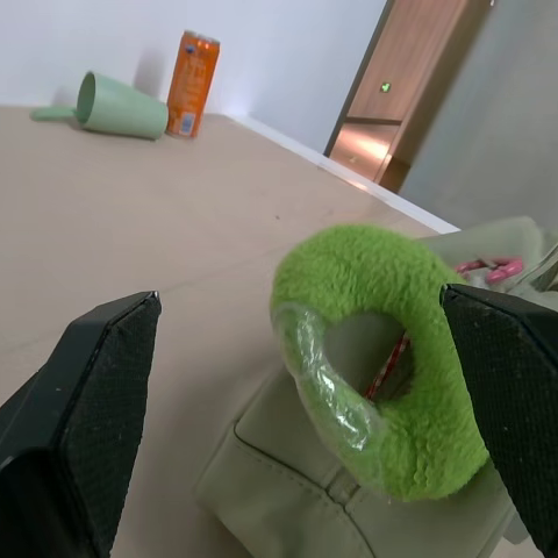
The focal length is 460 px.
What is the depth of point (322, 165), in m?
0.81
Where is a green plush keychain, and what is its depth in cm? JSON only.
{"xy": [413, 446], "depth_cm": 12.0}
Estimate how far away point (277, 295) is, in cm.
14.2
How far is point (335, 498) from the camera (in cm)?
16.1
